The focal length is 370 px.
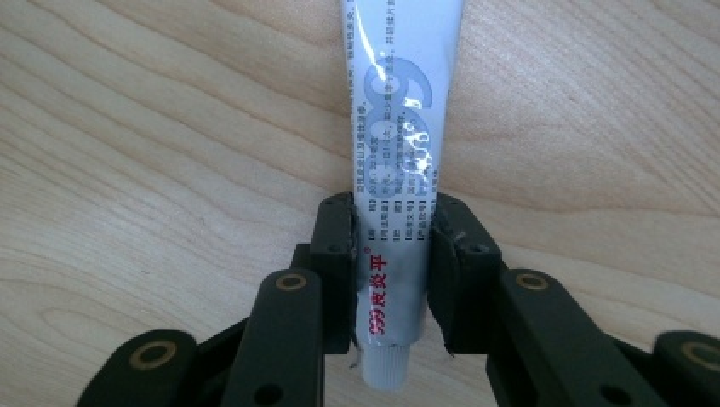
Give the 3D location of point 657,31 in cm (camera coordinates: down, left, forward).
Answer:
(-4.2, -7.3, 9.0)

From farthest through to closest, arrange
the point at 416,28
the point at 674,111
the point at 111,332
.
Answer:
the point at 111,332, the point at 674,111, the point at 416,28

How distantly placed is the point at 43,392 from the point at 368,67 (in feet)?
0.52

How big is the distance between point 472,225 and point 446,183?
0.03 meters

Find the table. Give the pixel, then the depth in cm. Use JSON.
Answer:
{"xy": [128, 128], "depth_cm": 10.1}

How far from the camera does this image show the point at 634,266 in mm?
109

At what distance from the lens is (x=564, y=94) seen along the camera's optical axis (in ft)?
0.31

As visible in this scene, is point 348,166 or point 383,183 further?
point 348,166

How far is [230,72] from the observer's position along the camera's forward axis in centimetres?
9.6

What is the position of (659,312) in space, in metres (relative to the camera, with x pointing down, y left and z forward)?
(0.034, -0.093, 0.114)

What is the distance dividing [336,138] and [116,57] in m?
0.06

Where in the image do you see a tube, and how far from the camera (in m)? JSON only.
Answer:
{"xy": [395, 128], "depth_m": 0.070}

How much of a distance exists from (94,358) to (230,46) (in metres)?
0.11

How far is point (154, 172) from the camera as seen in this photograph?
0.10 metres

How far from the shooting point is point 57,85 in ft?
0.32

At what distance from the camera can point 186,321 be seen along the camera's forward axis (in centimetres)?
12.0

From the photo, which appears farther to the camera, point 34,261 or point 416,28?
point 34,261

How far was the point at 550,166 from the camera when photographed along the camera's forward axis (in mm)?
101

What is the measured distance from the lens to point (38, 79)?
0.320 ft
